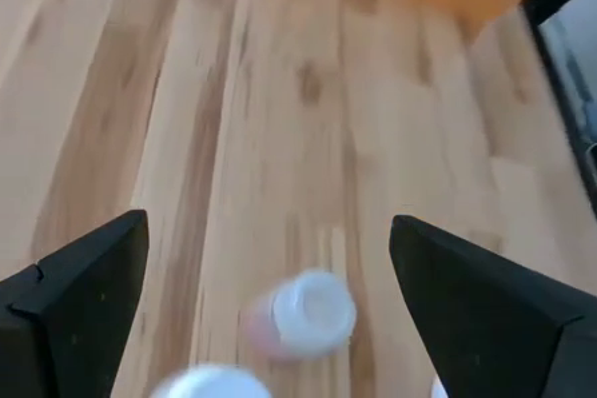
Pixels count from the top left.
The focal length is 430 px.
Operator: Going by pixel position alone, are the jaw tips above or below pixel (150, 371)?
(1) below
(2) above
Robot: 2
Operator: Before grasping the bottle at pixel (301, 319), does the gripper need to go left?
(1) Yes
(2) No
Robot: 2
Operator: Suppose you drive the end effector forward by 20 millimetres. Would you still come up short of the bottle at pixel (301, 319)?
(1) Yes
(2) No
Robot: 1
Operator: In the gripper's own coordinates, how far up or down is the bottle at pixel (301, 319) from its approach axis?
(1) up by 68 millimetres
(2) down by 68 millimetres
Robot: 2
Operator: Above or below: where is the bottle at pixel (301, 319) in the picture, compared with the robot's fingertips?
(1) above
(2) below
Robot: 2
